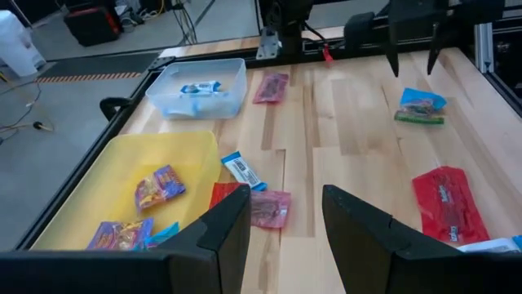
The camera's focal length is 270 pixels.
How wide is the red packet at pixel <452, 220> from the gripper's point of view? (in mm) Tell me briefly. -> To fit around the red packet at pixel <452, 220>, the fingers should spread 68 mm.
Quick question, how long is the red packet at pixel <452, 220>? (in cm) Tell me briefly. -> Measured end to end, the red packet at pixel <452, 220> is approximately 10 cm.
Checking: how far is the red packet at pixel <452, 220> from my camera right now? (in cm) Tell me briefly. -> From the viewpoint of this photo, the red packet at pixel <452, 220> is 30 cm away.
